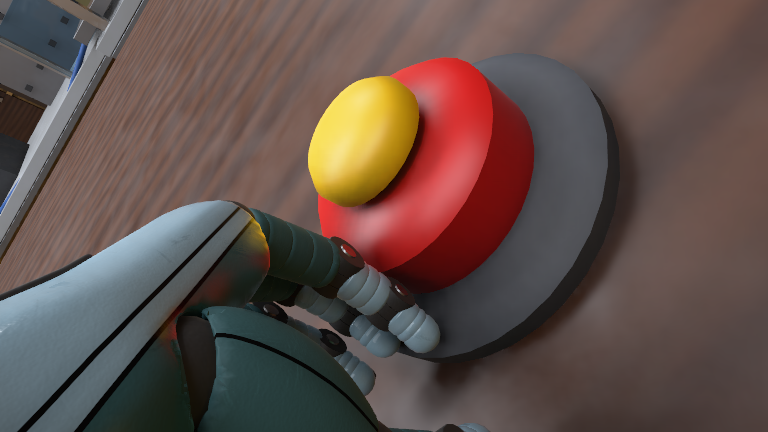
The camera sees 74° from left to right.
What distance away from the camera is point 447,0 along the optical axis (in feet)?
0.853

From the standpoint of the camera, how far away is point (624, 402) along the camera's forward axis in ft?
0.421

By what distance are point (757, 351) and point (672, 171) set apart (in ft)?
0.168

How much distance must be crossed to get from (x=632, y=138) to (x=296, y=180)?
0.197 meters

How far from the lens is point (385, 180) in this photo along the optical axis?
0.151 metres

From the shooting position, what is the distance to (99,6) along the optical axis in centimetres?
193.5

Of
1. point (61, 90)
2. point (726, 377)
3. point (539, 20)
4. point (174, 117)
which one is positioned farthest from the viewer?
point (61, 90)

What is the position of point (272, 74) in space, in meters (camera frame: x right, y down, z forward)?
(-0.088, -0.112, 0.406)

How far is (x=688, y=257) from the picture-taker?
0.428 ft

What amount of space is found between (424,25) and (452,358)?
0.580 ft

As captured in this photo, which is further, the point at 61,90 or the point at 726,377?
the point at 61,90

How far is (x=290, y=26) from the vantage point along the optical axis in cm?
41.8

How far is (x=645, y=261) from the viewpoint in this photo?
13.8 centimetres

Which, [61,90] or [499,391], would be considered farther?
[61,90]

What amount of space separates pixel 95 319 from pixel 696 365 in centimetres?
12.5

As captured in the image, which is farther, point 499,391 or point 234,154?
point 234,154

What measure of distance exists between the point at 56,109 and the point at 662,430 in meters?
2.574

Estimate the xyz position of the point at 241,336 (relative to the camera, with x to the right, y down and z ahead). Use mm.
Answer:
(-22, 18, 78)

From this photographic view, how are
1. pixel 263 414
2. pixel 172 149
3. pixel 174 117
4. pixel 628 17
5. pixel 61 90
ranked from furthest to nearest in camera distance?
1. pixel 61 90
2. pixel 174 117
3. pixel 172 149
4. pixel 628 17
5. pixel 263 414

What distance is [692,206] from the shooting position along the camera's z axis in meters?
0.134

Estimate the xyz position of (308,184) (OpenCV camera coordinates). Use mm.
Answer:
(-43, -18, 293)

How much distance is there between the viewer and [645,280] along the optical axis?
0.136 metres

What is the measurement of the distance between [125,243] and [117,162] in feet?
2.396
